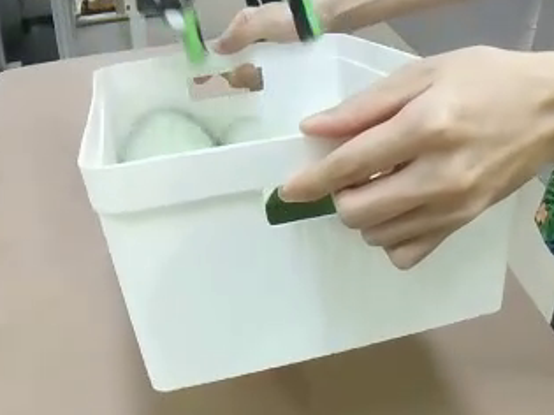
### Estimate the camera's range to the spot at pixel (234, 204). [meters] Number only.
0.356

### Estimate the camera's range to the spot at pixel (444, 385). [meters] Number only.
0.558

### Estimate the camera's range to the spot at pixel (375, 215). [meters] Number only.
0.313

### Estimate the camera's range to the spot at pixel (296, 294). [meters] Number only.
0.395

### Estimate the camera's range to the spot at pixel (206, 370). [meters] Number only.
0.405

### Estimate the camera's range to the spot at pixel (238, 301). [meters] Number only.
0.387

